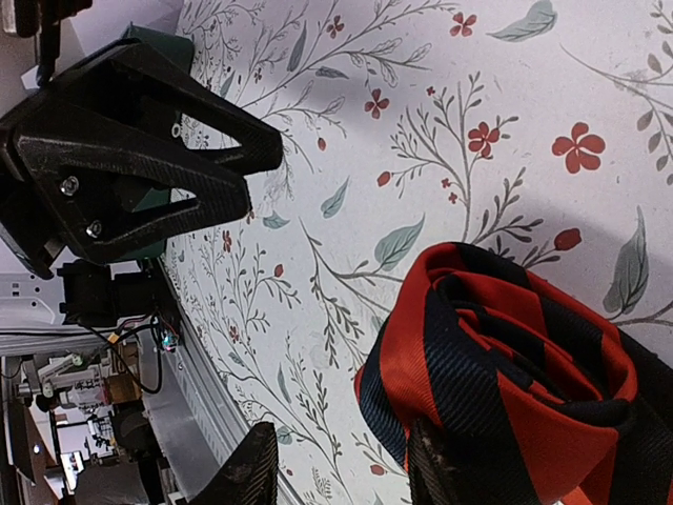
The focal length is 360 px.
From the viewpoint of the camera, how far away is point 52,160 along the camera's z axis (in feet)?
0.279

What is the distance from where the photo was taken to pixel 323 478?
0.204m

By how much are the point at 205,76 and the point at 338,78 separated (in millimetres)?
223

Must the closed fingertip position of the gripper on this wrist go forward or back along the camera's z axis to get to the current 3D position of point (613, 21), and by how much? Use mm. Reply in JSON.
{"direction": "back", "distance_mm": 18}

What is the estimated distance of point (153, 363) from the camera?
1.927 ft

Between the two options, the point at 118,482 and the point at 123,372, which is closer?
the point at 123,372

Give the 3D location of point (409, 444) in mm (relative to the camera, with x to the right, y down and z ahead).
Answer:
(20, 54, 89)

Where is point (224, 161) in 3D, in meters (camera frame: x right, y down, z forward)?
(-0.041, -0.032, 0.123)

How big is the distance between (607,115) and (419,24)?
0.089 metres

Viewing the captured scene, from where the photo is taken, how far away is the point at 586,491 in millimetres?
72

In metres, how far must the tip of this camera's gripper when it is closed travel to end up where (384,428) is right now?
0.013

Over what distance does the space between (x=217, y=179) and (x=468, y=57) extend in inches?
4.05

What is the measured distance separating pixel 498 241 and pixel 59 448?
14.044 feet

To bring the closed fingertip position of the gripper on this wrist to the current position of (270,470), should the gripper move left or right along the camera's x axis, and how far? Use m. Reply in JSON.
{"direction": "left", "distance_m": 0.020}

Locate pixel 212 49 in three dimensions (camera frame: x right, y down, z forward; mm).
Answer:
(-128, -204, 314)

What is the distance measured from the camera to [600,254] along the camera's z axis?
90 millimetres

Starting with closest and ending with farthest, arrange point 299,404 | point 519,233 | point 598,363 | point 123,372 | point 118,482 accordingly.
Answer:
point 598,363
point 519,233
point 299,404
point 123,372
point 118,482

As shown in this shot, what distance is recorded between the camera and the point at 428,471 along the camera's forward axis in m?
0.071

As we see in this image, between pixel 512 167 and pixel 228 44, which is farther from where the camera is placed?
pixel 228 44

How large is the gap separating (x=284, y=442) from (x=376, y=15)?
278mm

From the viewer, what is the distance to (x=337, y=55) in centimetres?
17.4

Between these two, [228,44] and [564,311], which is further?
[228,44]

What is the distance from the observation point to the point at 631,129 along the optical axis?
0.078 m

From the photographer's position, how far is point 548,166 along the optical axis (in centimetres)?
10.1

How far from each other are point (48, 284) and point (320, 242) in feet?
1.231

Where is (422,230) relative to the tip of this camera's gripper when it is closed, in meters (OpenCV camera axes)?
(0.033, -0.060, 0.049)

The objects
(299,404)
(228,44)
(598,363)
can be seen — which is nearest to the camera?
(598,363)
